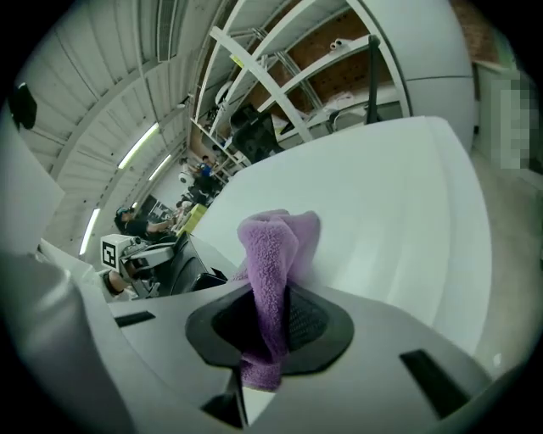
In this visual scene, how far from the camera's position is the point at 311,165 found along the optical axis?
246 millimetres

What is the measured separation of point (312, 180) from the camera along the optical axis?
0.220 meters

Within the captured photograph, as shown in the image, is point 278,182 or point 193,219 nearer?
point 278,182

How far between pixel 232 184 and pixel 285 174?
0.361 m

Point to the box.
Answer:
(182,274)

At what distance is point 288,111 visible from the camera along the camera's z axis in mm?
1099

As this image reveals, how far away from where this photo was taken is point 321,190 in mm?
192

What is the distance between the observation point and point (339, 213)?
0.149 metres

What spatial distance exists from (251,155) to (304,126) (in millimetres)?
646

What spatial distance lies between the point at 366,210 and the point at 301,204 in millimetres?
100

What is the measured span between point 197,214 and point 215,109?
1736mm

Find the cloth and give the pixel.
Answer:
(271, 255)

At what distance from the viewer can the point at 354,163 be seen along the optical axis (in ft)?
0.570

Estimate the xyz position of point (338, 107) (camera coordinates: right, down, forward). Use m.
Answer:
(0.529, -0.878, 0.791)

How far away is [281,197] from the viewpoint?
0.842ft

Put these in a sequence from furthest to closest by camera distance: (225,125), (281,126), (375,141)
(225,125)
(281,126)
(375,141)

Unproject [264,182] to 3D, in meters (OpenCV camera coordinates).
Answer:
(-0.025, -0.091, 0.353)

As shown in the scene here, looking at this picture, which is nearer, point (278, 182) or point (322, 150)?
point (322, 150)

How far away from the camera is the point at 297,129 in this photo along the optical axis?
4.082ft
